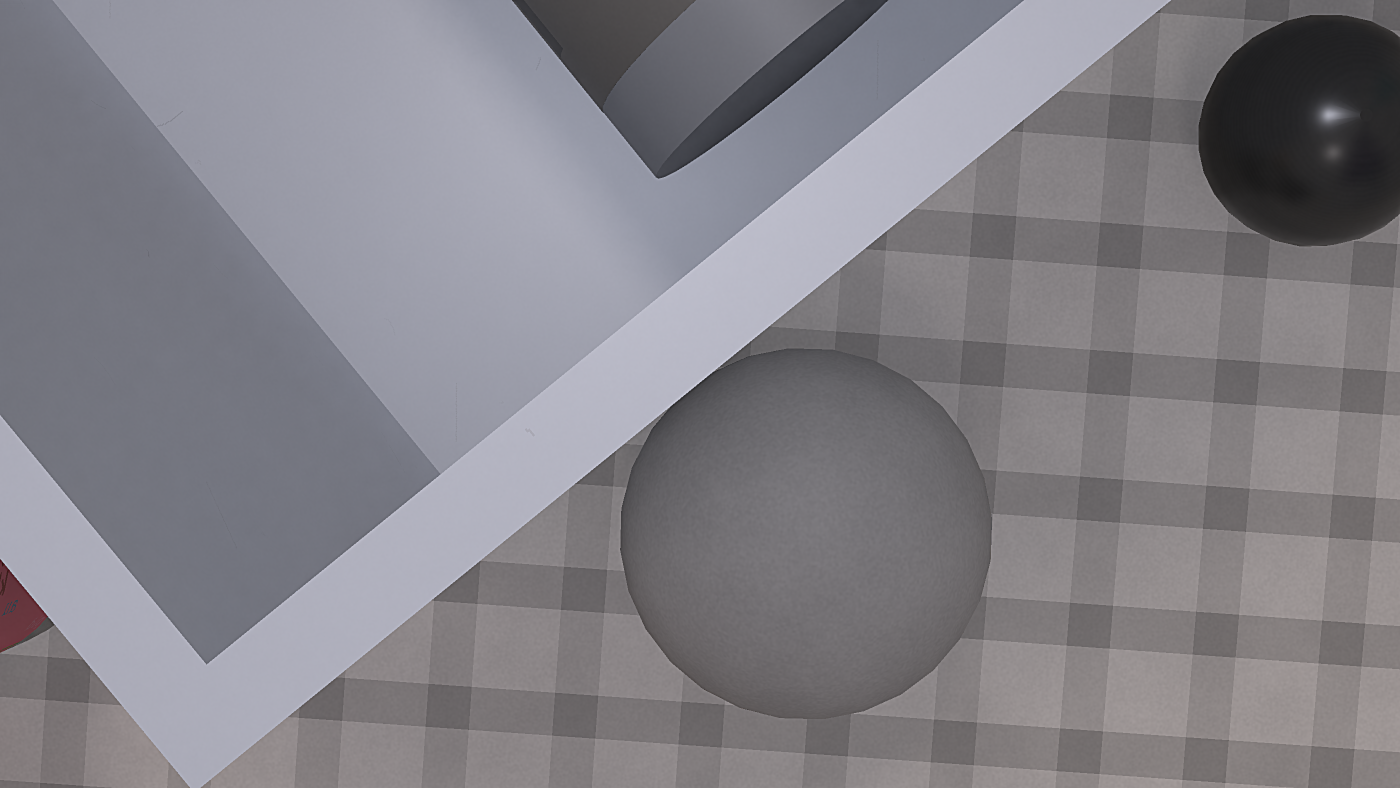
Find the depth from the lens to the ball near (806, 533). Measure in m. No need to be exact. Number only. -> 0.26
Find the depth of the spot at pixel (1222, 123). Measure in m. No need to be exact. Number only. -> 0.29
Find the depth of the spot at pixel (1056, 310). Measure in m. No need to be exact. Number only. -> 0.32
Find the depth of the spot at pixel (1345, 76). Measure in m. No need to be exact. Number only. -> 0.28
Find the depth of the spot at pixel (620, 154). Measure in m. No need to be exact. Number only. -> 0.32
